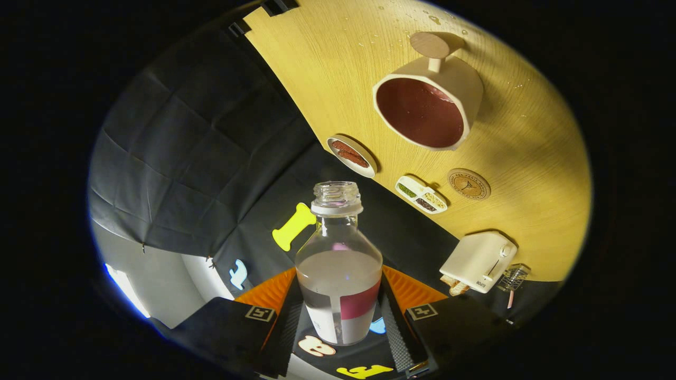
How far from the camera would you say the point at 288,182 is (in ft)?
3.413

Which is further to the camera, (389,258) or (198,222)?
(198,222)

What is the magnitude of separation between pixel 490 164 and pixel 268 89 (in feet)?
3.217

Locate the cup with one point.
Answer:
[429,102]

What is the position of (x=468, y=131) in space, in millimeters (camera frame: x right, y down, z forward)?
(85, -51, 88)

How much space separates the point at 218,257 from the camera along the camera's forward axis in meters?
1.044

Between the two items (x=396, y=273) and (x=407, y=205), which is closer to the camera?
(x=396, y=273)

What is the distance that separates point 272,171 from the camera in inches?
39.95

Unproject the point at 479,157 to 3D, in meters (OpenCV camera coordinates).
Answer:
(0.204, -0.068, 0.196)

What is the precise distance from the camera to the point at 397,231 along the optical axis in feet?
2.419

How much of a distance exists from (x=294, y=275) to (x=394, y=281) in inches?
2.90

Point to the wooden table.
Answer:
(528,137)

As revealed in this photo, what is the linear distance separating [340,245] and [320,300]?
1.78 inches

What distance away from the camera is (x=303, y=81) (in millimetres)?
326

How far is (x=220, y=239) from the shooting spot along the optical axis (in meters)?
1.044

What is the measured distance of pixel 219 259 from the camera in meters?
1.029

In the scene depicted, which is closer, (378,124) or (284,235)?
(378,124)

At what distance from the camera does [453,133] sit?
0.115 metres

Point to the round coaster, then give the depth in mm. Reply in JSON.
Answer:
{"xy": [469, 183], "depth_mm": 264}

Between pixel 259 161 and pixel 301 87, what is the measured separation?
2.248 feet

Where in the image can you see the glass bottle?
[338, 269]
